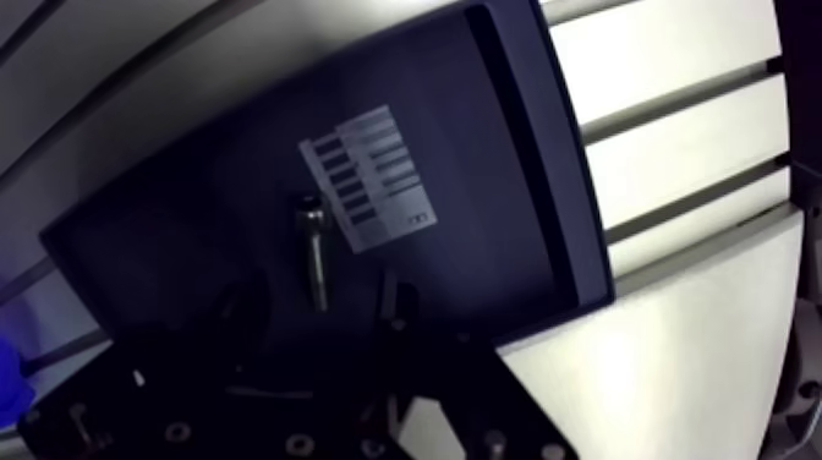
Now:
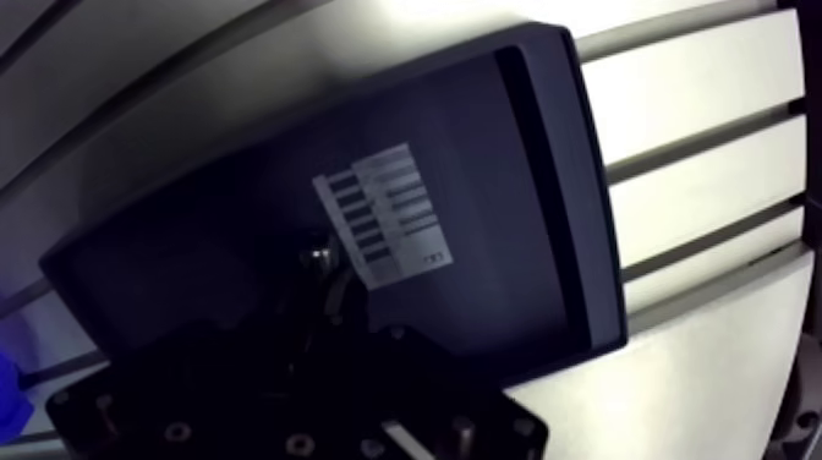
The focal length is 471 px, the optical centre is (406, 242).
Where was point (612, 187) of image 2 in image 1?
[590, 145]
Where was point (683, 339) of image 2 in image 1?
[675, 299]
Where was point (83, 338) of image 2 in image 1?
[86, 317]
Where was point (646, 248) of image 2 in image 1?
[632, 209]
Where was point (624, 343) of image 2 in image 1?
[611, 300]
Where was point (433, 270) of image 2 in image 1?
[418, 231]
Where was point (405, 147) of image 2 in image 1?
[385, 109]
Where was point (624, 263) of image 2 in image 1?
[609, 223]
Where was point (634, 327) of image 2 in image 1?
[624, 286]
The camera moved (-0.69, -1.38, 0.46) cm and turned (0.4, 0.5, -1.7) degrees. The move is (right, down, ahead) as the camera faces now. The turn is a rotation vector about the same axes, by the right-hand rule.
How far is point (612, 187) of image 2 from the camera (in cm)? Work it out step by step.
In image 1: (590, 145)
Lens distortion: too large to triangulate
Estimated depth ~ 17.2 cm
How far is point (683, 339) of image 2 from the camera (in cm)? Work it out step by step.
In image 1: (675, 299)
Lens distortion: too large to triangulate
Estimated depth ~ 19.7 cm
